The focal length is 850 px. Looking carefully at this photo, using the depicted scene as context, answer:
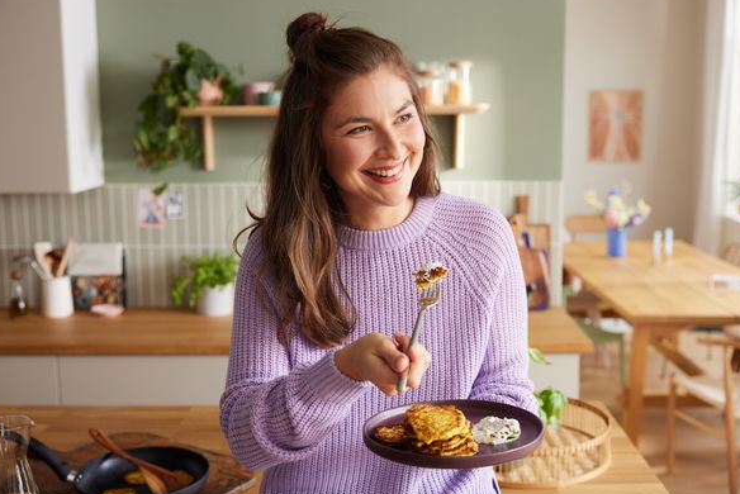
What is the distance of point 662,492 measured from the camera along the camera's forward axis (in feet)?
5.03

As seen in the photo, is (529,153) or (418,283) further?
(529,153)

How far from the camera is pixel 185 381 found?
289 cm

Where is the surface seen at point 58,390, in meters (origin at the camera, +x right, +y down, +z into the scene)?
(-1.07, 0.50, 2.91)

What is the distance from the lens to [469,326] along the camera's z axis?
135 cm

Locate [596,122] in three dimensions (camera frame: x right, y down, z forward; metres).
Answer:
(1.78, -0.98, 6.65)

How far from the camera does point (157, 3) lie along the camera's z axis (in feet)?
10.3

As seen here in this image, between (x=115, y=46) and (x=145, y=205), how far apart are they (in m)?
0.61

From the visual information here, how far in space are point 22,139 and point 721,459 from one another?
3271 millimetres

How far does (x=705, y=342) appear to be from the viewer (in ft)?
11.1

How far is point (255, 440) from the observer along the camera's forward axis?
1.23 metres

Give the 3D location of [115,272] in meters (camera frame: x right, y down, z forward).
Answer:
(-0.98, 0.10, 3.27)

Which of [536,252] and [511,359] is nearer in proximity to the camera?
[511,359]

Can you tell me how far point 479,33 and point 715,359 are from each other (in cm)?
333

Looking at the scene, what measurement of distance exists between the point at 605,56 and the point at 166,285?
14.6 feet

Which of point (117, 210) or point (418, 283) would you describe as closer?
point (418, 283)

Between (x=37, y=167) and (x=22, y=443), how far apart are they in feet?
6.39

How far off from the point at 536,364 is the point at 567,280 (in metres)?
2.53

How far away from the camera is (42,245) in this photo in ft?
10.6

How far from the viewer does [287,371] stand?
52.7 inches

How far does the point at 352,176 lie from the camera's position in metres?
1.26
